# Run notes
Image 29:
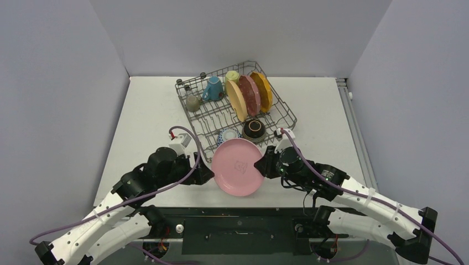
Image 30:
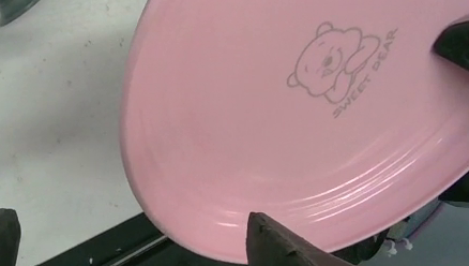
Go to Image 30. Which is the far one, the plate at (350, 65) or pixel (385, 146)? Of the plate at (350, 65) and pixel (385, 146), the one farther from the camera is pixel (385, 146).
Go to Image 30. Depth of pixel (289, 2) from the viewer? The distance between the camera and pixel (289, 2) comes out to 18.4 centimetres.
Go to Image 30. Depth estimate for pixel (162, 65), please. Pixel (162, 65) has a depth from the camera of 15.7 centimetres.
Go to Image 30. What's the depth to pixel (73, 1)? The photo places pixel (73, 1) at a depth of 30.2 centimetres.
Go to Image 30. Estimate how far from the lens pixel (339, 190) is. Pixel (339, 190) appears at a camera distance of 25.3 centimetres.
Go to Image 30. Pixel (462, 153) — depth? Pixel (462, 153) lies at roughly 26.1 centimetres from the camera.
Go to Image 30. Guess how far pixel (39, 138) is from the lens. The distance between the lens and pixel (39, 138) is 28.6 centimetres.
